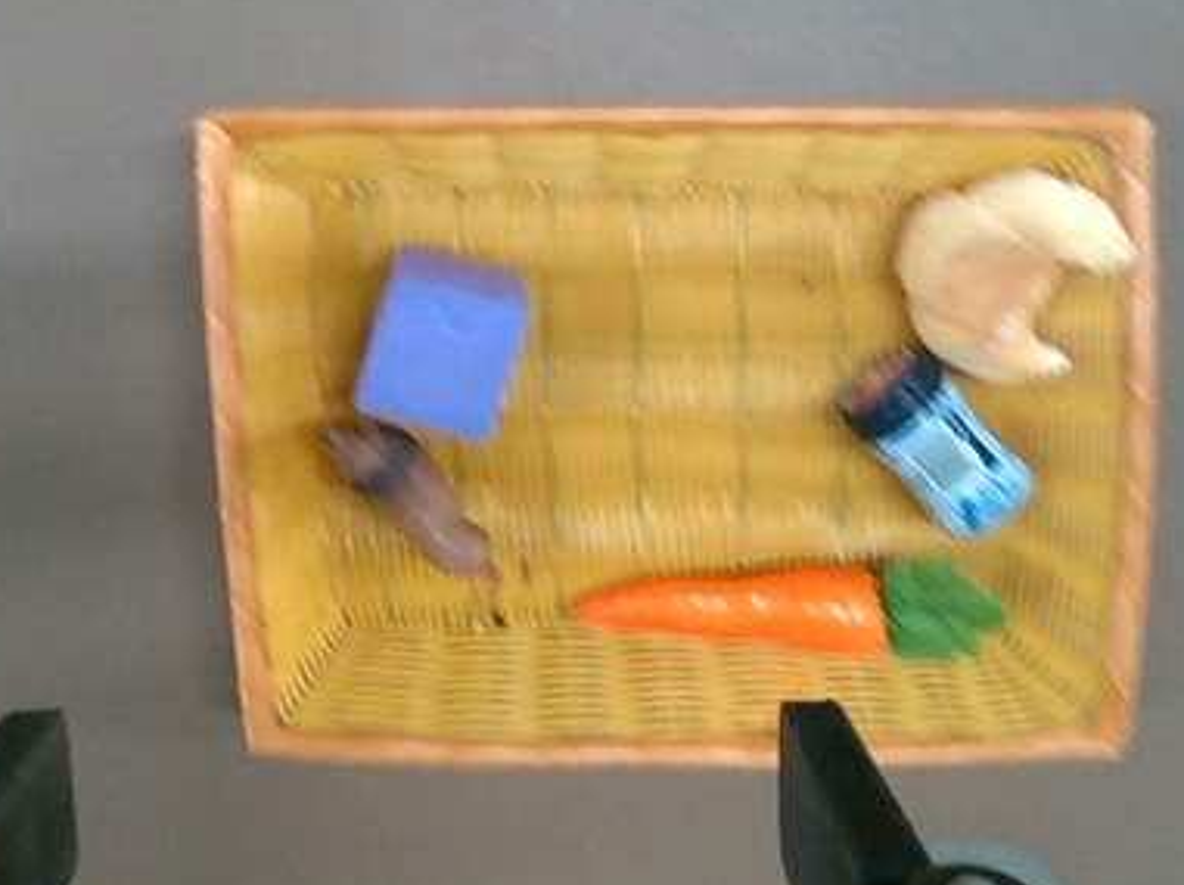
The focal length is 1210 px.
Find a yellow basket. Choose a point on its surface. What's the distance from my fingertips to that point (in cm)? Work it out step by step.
Where the fingertips would meet: pixel (431, 722), depth ~ 16.4 cm
Yellow basket: pixel (700, 249), depth ~ 55.7 cm
Forward = object depth - fingertip depth = 55.7 - 16.4 = 39.3 cm
Right of the fingertips ~ 9.9 cm
Down from the fingertips ~ -7.6 cm
Straight-line distance = sqrt(forward**2 + right**2 + down**2) = sqrt(39.3**2 + 9.9**2 + (-7.6)**2) = 41.2 cm
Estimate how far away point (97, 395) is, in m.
0.573
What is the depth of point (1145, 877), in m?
0.601
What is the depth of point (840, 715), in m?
0.143
